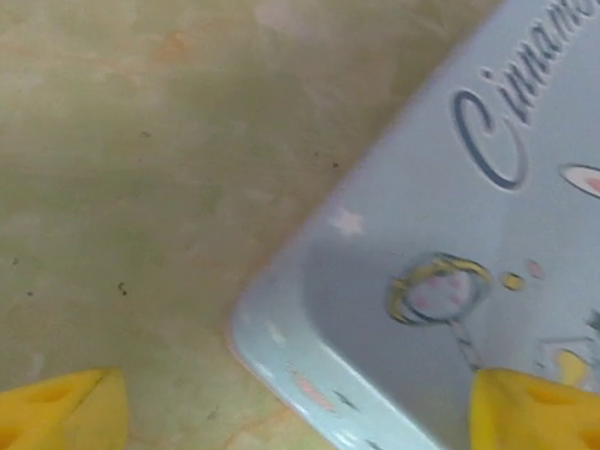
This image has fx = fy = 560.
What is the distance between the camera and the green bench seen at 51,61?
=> 0.168 metres
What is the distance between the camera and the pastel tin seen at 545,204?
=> 0.119 metres
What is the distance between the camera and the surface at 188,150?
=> 0.174 metres
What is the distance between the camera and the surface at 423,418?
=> 0.096 metres
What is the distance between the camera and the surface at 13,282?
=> 0.148 metres
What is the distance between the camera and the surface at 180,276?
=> 0.163 metres
